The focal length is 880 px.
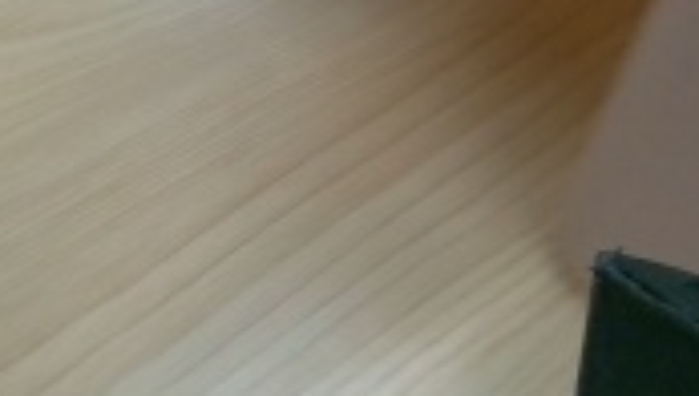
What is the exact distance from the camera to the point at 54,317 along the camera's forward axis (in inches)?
8.67

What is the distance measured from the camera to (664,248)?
0.208 metres

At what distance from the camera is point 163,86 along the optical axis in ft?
0.877

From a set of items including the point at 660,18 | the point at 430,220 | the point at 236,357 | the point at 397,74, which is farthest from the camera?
the point at 397,74

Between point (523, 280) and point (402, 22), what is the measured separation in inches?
3.80

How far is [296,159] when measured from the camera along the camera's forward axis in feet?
0.843

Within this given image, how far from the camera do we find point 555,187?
0.261 m

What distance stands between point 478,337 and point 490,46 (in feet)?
0.331

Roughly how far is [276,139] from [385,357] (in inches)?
2.90

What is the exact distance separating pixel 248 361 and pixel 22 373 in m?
0.058

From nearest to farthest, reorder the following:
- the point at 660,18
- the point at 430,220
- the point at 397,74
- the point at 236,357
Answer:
the point at 660,18 < the point at 236,357 < the point at 430,220 < the point at 397,74

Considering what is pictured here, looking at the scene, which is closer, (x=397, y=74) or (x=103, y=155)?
(x=103, y=155)

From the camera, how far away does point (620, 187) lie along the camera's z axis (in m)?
0.210

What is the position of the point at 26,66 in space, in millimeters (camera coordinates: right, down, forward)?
(-101, -42, 266)

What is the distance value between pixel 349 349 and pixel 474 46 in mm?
113

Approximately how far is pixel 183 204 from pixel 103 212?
0.023 m

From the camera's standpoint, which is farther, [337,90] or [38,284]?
[337,90]

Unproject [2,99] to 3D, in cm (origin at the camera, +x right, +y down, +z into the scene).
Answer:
(-10.7, -3.1, 25.8)

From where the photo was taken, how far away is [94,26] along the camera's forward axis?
278mm

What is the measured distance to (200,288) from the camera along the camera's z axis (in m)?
0.230

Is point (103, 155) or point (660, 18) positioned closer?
point (660, 18)

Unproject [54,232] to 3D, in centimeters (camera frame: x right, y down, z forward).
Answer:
(-8.2, 0.9, 23.4)

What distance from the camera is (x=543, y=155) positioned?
267 mm
